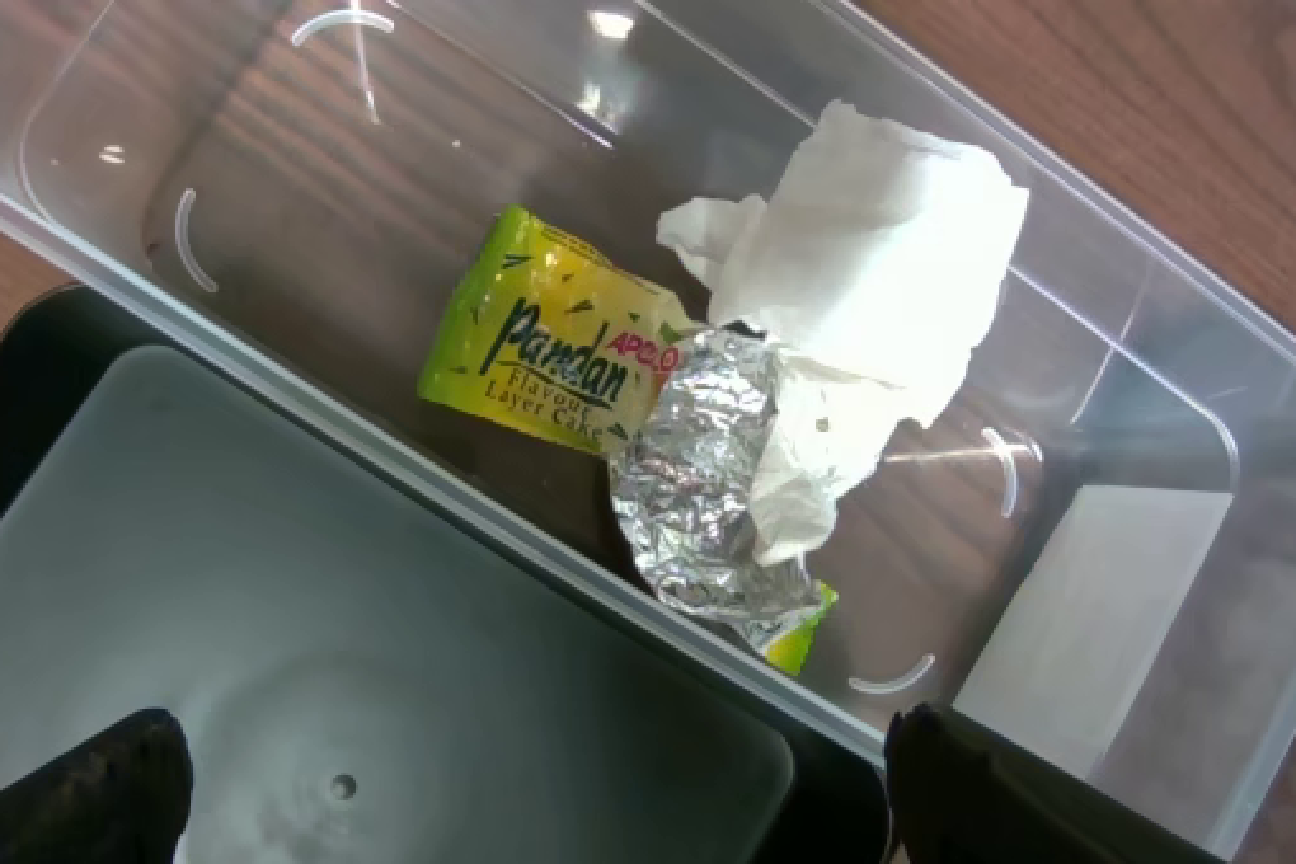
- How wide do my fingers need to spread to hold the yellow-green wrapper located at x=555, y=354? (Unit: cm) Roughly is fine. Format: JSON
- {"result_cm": 6}
